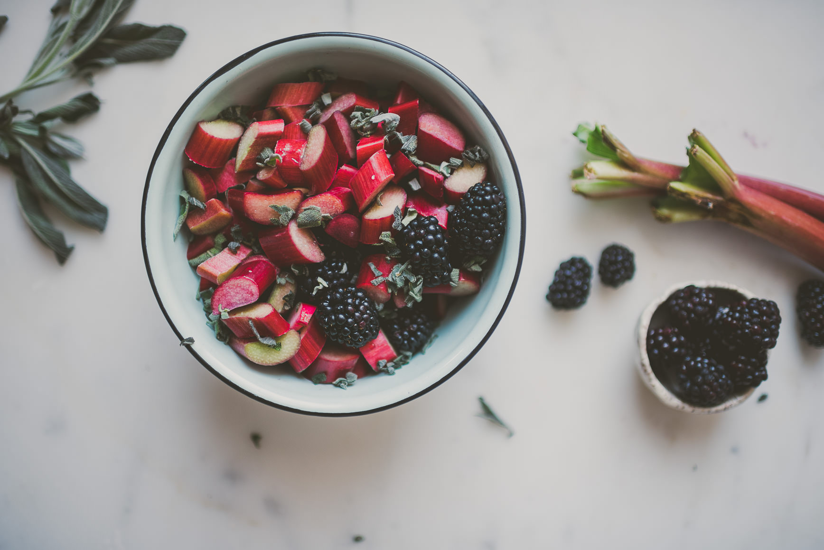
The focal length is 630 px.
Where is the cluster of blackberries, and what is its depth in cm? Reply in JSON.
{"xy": [713, 344], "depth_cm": 33.8}
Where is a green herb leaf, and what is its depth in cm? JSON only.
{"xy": [132, 45], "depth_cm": 34.0}
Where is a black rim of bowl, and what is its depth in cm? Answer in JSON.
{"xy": [404, 49], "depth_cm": 27.0}
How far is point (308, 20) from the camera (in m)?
0.34
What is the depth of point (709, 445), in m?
0.37
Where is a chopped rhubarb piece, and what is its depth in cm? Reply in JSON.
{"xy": [264, 204], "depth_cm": 27.6}
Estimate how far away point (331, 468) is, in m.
0.35
